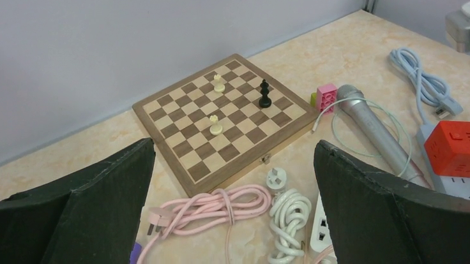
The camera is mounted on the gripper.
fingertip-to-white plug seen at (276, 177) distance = 293 mm.
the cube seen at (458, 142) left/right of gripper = Right.
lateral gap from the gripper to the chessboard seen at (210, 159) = Left by 37 mm.
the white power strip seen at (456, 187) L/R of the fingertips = Right.
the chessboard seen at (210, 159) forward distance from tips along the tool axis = 167 mm.
